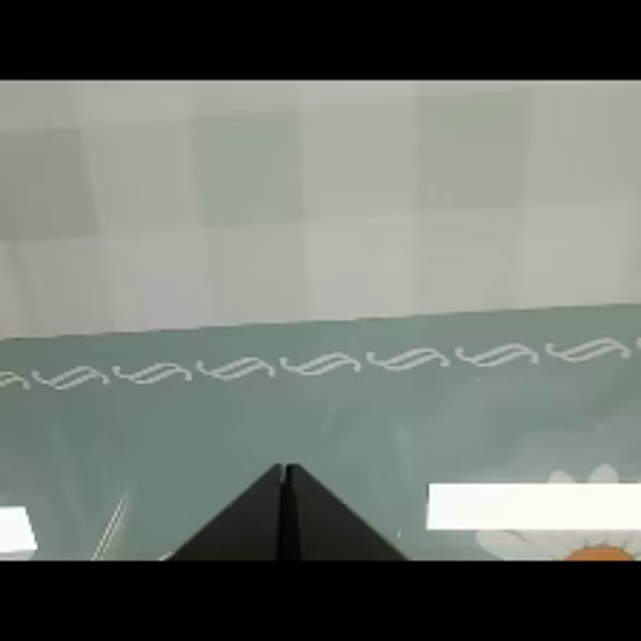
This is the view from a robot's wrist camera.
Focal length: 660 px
Input: Depth reading at the surface at 536,327?
[1] 39.4 centimetres
[2] 27.1 centimetres
Output: [2]
Input: In this image, which is closer: the surface at 319,487 or the surface at 210,296?
[1] the surface at 210,296
[2] the surface at 319,487
Output: [2]
Input: I need to know if the surface at 447,404 is closer than 70 centimetres to the camera.
[1] Yes
[2] No
Output: [1]
Input: What distance is the surface at 184,470 from the camera at?
[1] 7.4 centimetres
[2] 19.1 centimetres
[3] 30.9 centimetres
[4] 11.9 centimetres
Output: [3]
Input: Tell me if the surface at 95,118 is beyond 35 centimetres from the camera.
[1] Yes
[2] No
Output: [2]
